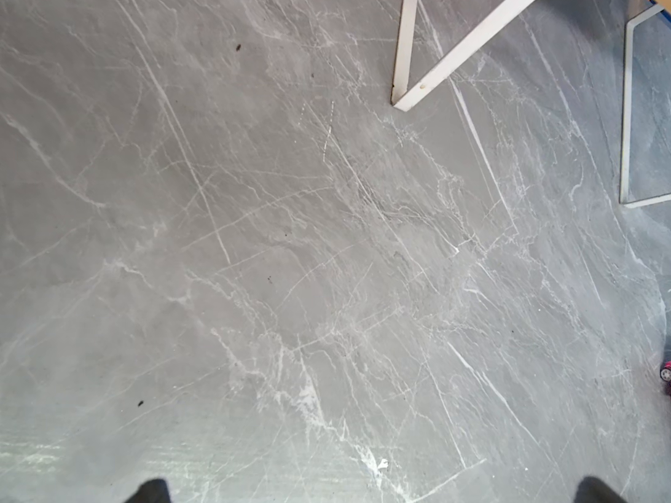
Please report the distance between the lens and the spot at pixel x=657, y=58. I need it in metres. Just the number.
0.469
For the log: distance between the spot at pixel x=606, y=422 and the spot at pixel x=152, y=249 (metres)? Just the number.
0.406
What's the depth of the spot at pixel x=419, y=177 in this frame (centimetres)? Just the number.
30.6
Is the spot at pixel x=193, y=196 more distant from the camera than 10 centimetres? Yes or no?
Yes.
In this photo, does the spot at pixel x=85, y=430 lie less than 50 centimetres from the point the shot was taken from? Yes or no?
Yes.
